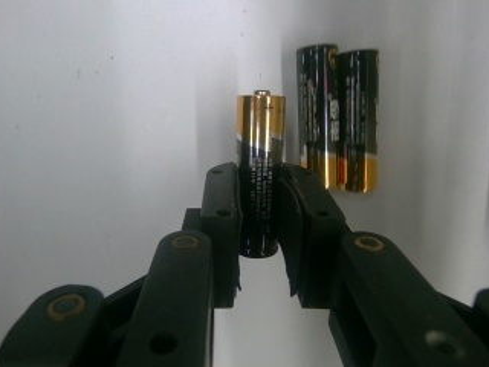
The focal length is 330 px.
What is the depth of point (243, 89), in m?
0.122
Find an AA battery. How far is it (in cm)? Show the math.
Position in the image: (318, 109)
Edges: (298, 116), (339, 115)
Span in the image = sqrt((339 - 298)**2 + (116 - 115)**2) = 41 px
Physical span ~ 1.4 cm
Depth = focal length * physical span / span in the image = 330 * 1.4 / 41 = 11.3 cm
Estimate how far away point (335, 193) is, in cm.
13.3
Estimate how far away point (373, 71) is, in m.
0.111
